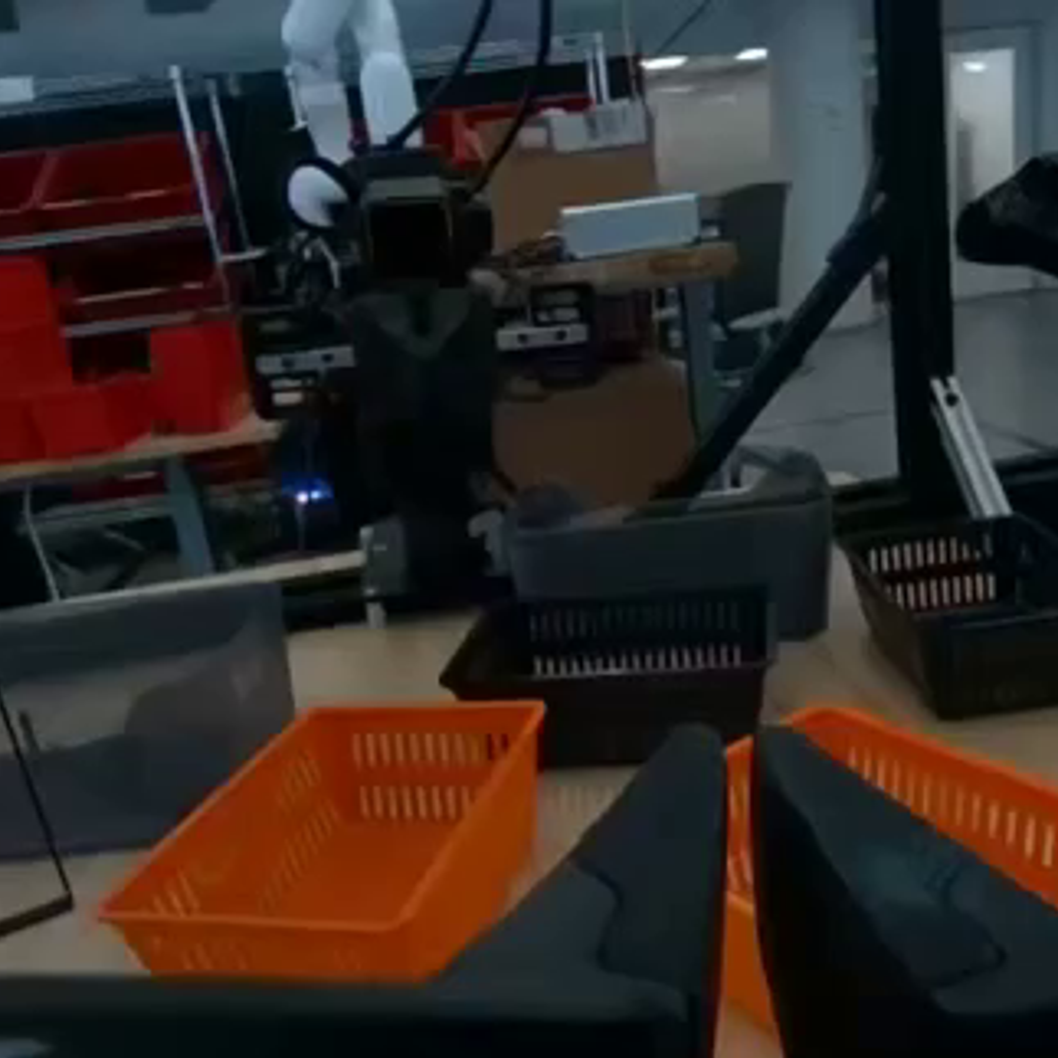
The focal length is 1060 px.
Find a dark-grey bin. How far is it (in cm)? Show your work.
Location: (738, 538)
Edge pixels: (509, 543), (830, 543)
Span in the image = 830 - 509 = 321 px
True span ≈ 18.4 cm
Depth = focal length * true span / span in the image = 1060 * 18.4 / 321 = 60.8 cm
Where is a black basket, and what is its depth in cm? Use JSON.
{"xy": [981, 571], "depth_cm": 63.5}
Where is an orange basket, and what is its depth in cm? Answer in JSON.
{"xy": [339, 866], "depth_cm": 45.8}
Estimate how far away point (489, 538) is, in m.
0.759
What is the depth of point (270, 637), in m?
0.568
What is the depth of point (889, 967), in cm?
6.6
